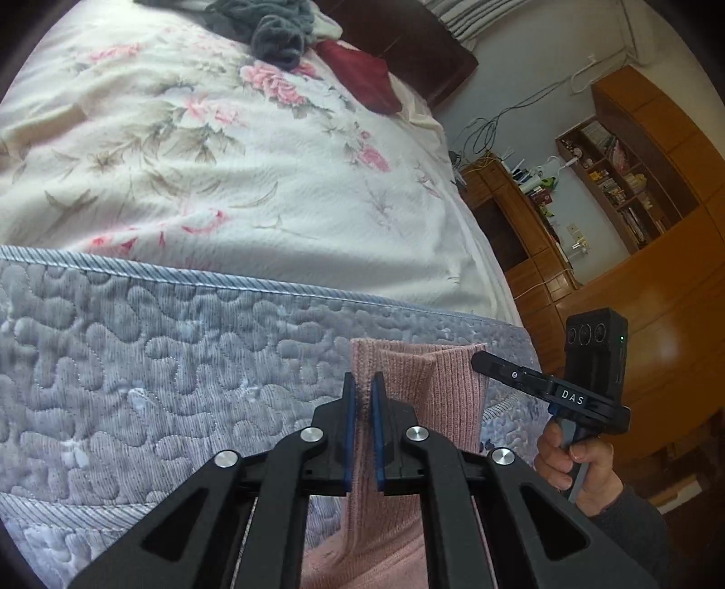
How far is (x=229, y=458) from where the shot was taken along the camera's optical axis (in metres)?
0.061

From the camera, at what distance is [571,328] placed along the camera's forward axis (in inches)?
9.00

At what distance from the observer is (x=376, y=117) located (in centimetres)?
68.8

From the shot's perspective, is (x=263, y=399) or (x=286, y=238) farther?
(x=286, y=238)

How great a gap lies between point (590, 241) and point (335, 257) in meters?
2.378

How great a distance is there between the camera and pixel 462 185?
1543 mm

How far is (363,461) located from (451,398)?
0.338 feet

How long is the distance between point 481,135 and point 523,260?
3.189 feet

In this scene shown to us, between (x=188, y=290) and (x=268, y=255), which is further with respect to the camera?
(x=268, y=255)

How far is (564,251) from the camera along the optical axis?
5.946 ft

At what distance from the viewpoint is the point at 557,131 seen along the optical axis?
1.580 m

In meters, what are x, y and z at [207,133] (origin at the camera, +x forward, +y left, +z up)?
(0.250, 0.188, 0.212)

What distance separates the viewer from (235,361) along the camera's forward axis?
0.190 metres

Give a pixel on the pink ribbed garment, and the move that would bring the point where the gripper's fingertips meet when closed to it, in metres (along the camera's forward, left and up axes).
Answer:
(434, 390), offset (0.069, -0.055, -0.028)

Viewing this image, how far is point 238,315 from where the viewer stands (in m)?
0.207

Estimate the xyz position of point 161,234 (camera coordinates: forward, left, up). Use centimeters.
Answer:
(17.2, 15.8, 5.7)

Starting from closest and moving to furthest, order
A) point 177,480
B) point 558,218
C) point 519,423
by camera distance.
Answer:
1. point 177,480
2. point 519,423
3. point 558,218

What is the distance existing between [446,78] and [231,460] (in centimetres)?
172.4

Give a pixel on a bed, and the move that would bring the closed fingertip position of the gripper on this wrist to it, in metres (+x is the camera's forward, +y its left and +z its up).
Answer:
(235, 172), offset (0.129, 0.140, 0.185)
